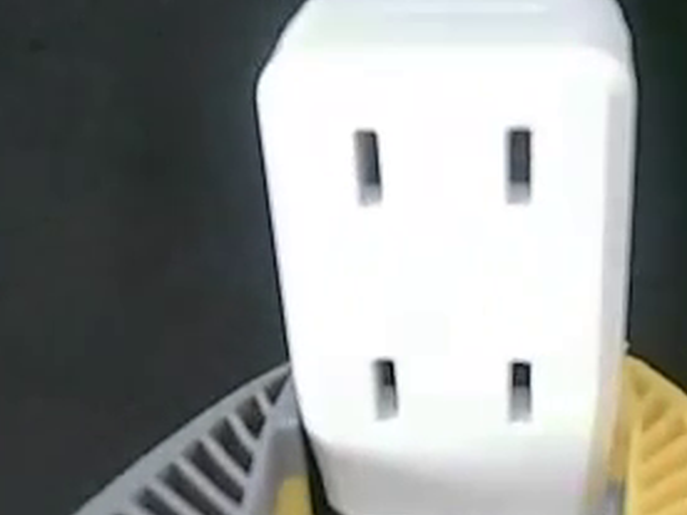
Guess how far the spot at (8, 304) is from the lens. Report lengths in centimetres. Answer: 18.5cm
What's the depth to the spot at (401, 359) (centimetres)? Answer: 11.3cm
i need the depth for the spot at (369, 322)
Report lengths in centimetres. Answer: 11.2cm
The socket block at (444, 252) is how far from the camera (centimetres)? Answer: 10.7cm
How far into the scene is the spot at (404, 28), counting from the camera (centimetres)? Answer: 10.4cm
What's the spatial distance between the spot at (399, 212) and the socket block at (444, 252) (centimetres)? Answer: 0.6cm
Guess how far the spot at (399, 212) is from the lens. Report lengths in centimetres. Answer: 10.6cm
